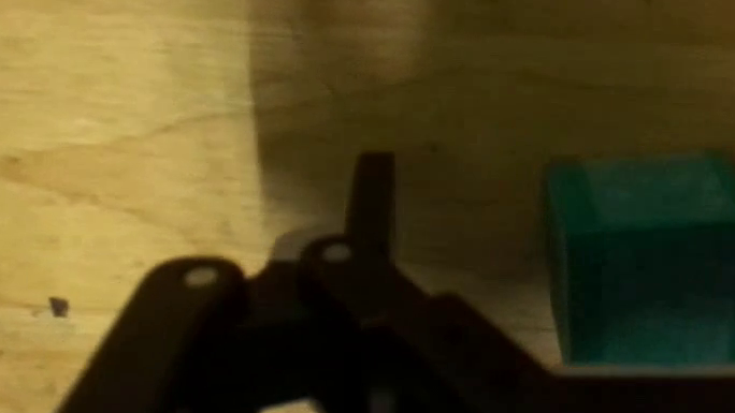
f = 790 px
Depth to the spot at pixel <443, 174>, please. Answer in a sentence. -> The camera sees the spot at pixel <443, 174> at a depth of 166mm.
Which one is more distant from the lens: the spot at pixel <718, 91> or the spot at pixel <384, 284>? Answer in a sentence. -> Of the spot at pixel <718, 91> and the spot at pixel <384, 284>, the more remote from the camera is the spot at pixel <718, 91>.
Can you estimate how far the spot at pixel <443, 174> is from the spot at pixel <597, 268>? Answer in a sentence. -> Measured point to point, the spot at pixel <597, 268> and the spot at pixel <443, 174> are 39mm apart.
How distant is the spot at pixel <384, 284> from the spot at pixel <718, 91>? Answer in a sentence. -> Measured in 3D, the distance from the spot at pixel <718, 91> to the spot at pixel <384, 284> is 86mm.
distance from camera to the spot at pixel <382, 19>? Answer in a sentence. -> The estimated depth of the spot at pixel <382, 19> from the camera is 150mm.
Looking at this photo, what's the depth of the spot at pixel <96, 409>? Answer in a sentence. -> The spot at pixel <96, 409> is at a depth of 90mm.
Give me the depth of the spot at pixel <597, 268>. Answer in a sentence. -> Looking through the camera, the spot at pixel <597, 268> is about 143mm away.
